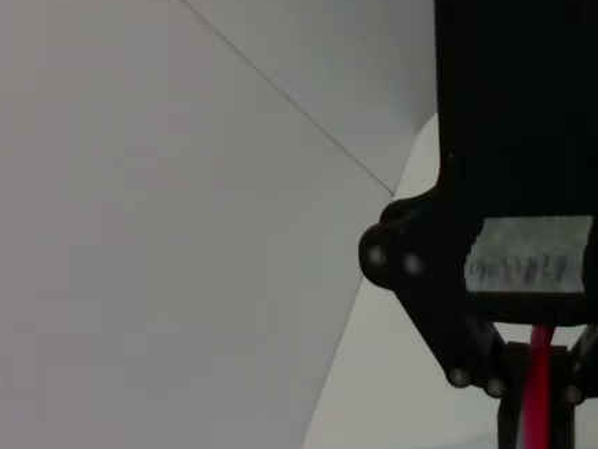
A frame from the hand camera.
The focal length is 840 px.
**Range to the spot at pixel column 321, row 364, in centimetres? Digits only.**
53.8

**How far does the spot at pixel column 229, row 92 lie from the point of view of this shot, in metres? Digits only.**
0.604

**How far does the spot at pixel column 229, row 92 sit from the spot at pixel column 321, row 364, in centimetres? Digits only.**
20.7

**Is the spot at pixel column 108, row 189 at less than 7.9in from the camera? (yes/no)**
no

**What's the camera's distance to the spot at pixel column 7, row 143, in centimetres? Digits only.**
45.3

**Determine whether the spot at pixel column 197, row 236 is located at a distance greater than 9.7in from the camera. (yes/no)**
yes

